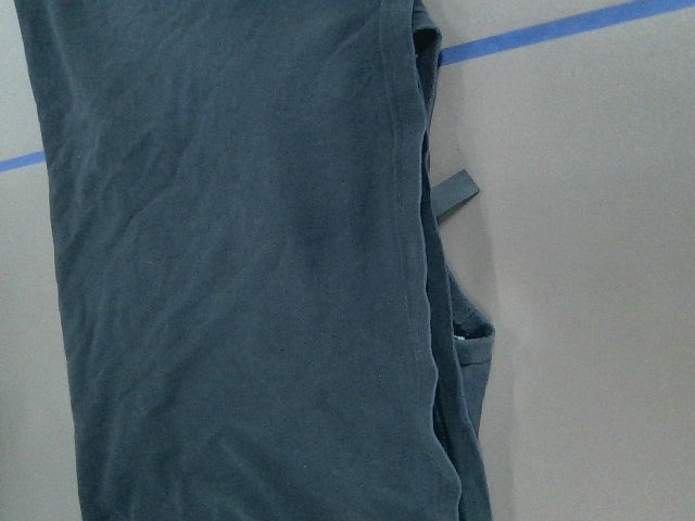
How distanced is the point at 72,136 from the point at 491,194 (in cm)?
35.3

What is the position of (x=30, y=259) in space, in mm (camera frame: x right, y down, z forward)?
(-292, 1, 460)

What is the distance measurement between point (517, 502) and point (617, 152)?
0.655 ft

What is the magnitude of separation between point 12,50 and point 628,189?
1.747ft

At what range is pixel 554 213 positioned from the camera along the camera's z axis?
274 millimetres

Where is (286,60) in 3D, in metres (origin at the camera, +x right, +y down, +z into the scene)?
(-0.042, -0.134, 0.339)

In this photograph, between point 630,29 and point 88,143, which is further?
point 88,143

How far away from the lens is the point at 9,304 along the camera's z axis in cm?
47.3

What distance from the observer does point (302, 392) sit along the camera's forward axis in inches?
13.18

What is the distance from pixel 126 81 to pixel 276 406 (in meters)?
0.279

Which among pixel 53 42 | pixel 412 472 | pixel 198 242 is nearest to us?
pixel 412 472

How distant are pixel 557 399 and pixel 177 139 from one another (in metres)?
0.313

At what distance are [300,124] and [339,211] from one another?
0.065 m

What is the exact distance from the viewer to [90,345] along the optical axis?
1.385 feet

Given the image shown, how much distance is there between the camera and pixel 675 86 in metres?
0.249

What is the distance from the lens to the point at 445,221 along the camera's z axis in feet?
0.987

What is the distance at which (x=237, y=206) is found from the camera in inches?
14.04

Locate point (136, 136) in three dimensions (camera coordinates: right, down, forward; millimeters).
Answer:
(-167, -96, 394)

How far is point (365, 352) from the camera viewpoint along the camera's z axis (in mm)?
313

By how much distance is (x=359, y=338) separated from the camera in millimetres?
315

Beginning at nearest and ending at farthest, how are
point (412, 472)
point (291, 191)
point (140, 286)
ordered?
point (412, 472), point (291, 191), point (140, 286)

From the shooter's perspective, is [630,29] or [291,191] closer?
[630,29]

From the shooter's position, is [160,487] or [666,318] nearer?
[666,318]
